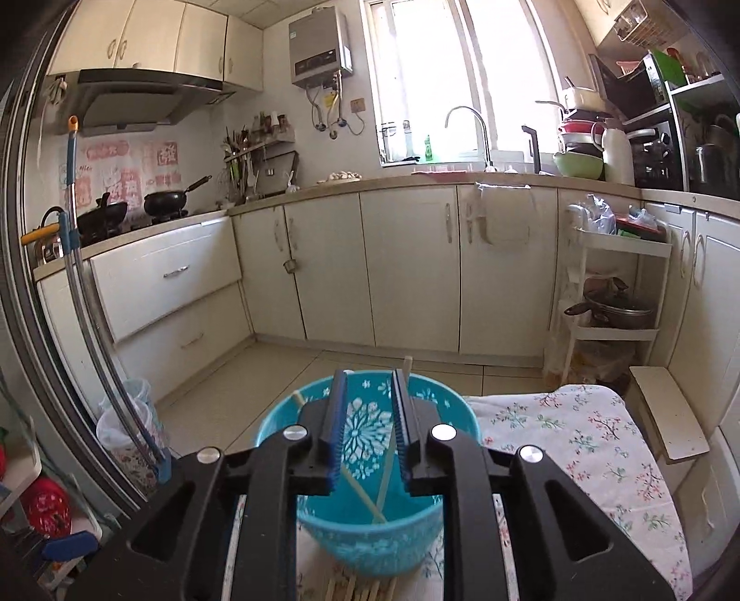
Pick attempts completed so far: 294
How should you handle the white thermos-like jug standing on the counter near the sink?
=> Keep upright, grip firmly
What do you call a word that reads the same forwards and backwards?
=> A palindrome
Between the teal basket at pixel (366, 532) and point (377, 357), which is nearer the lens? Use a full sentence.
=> Between point (377, 357) and the teal basket at pixel (366, 532), the one more in the foreground is the teal basket at pixel (366, 532).
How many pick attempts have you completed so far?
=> 294 pick attempts
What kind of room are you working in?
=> You are in a kitchen with pale cabinets along the walls.
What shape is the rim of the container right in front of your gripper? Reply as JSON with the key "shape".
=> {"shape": "round"}
